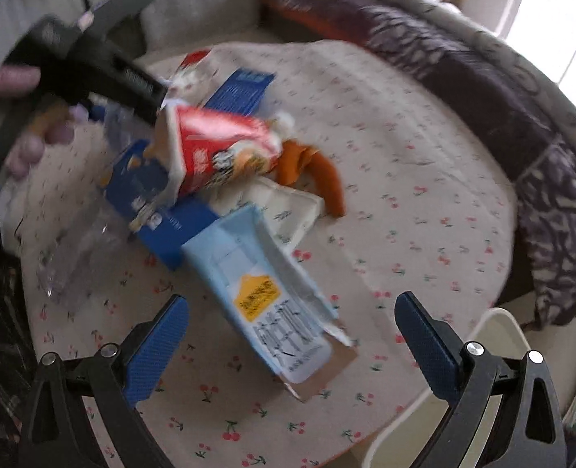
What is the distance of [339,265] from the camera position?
0.21m

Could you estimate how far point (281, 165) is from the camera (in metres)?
0.22

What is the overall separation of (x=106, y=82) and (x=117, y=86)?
0.037 ft

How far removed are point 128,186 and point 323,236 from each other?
0.17 meters

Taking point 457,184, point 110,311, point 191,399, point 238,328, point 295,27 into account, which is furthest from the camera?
point 295,27

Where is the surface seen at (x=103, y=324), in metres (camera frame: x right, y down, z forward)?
(-0.161, 0.080, 0.167)

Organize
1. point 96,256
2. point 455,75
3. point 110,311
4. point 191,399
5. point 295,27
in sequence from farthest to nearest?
1. point 295,27
2. point 455,75
3. point 96,256
4. point 110,311
5. point 191,399

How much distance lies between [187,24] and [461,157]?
1377 millimetres

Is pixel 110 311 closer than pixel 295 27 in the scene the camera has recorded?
Yes

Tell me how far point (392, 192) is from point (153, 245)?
0.23m

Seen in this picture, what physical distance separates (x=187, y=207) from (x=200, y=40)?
135.4 centimetres

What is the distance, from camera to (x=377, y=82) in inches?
13.32

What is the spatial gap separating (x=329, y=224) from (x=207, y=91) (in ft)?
0.82

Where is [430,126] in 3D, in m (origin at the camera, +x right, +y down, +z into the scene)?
(0.202, -0.151, 0.296)

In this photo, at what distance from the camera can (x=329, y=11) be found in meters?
0.55

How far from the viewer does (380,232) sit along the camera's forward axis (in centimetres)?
22.2

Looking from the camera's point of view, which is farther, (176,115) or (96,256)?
(96,256)

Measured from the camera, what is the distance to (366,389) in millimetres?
160

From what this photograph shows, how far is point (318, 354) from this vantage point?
0.445 feet

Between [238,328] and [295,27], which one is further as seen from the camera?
[295,27]

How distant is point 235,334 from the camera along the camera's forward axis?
17.8cm

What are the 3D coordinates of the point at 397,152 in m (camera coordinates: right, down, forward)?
(0.130, -0.096, 0.268)

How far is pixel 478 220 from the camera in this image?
9.19 inches
